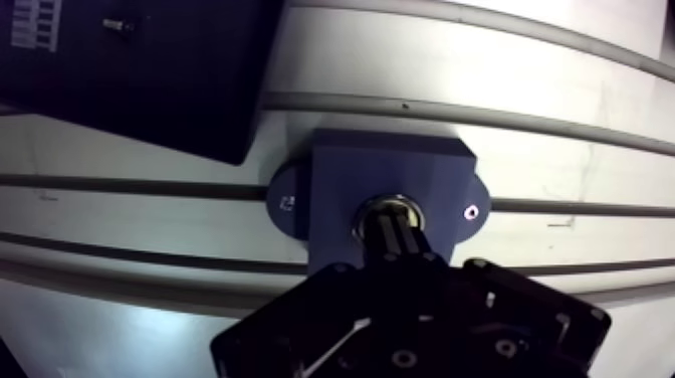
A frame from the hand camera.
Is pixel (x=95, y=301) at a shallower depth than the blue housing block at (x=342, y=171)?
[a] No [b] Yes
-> [a]
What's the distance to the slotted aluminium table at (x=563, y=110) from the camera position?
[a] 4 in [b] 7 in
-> [b]
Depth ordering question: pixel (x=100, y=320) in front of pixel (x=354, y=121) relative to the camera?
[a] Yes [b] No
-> [b]
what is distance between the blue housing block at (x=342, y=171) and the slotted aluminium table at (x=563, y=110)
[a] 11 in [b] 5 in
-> [b]
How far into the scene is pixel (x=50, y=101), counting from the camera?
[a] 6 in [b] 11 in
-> [a]
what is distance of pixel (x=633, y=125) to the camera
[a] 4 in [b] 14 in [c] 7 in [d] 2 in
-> [c]
